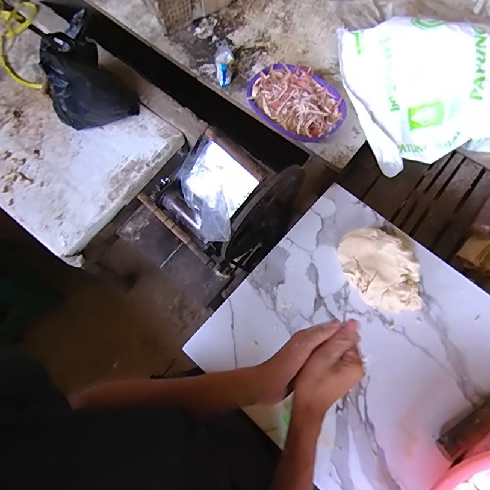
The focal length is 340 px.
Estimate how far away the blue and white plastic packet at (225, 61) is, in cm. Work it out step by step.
Edges: (222, 41), (227, 85)
Physical span ≈ 14.6 cm
Span in pixels = √((227 − 222)² + (85 − 41)²) = 44 px
Distance = focal length × physical span / span in pixels = 340 × 14.6 / 44 = 112.8 cm
